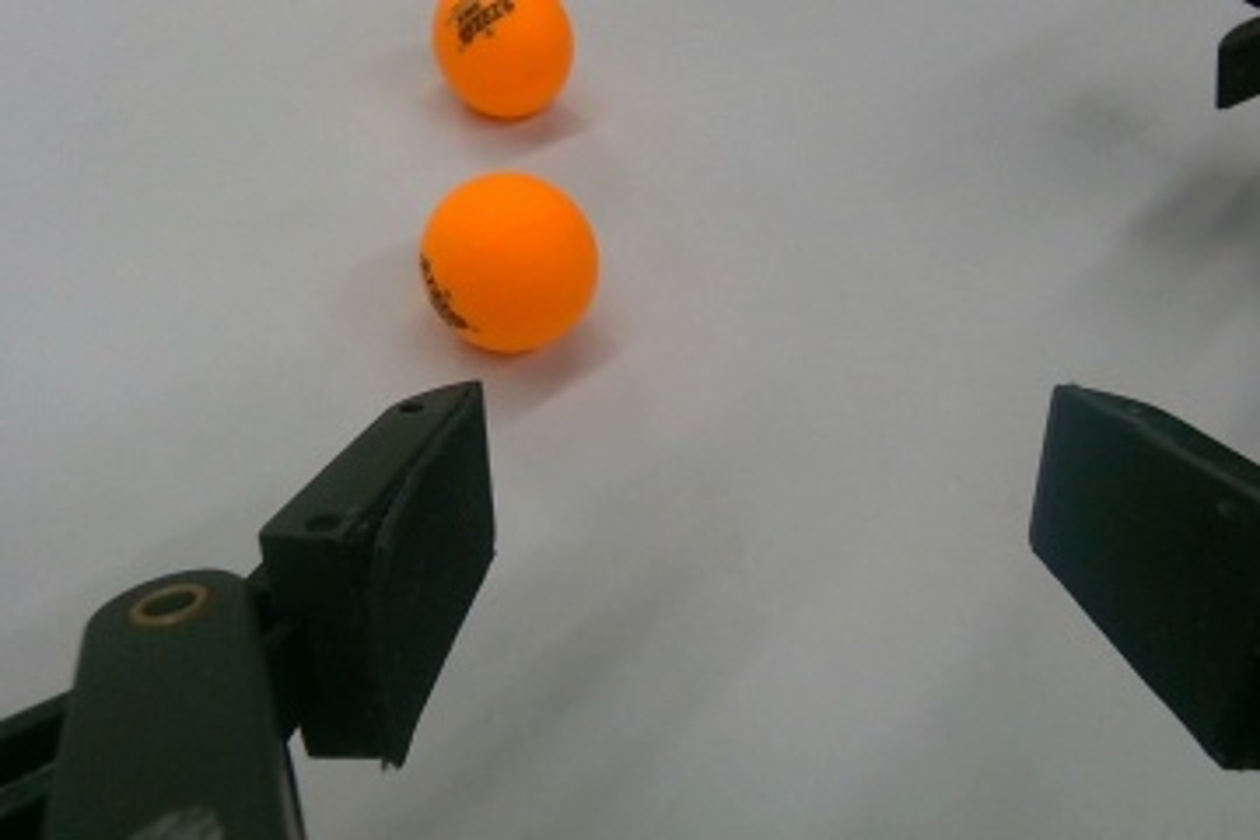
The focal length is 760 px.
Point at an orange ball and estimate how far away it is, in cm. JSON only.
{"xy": [502, 40], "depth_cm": 20.4}
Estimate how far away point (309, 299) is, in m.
0.183
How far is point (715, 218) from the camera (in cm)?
22.8
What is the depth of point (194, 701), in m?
0.054
